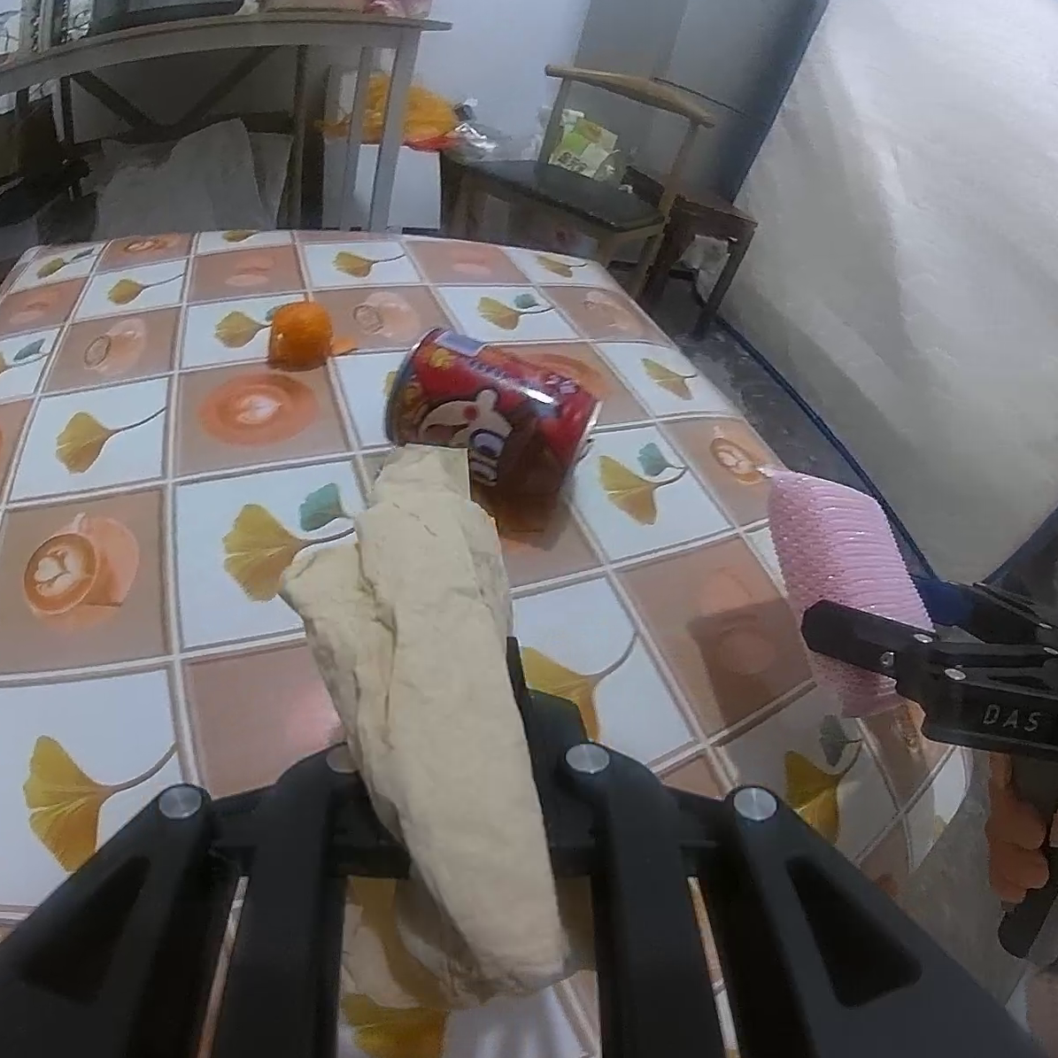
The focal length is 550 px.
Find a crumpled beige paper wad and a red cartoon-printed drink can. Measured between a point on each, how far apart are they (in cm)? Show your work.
Crumpled beige paper wad: at (432, 668), depth ~ 7.6 cm
Red cartoon-printed drink can: at (492, 412), depth ~ 23.3 cm
Offset across the image ~ 7.1 cm
Depth offset = 23.3 - 7.6 = 15.7 cm
Total distance = sqrt(offset across the image**2 + depth offset**2) = sqrt(7.1**2 + 15.7**2) = 17.2 cm
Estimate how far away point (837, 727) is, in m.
0.218
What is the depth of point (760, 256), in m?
1.474
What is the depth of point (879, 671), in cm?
13.4
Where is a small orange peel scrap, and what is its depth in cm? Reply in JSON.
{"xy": [299, 336], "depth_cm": 30.5}
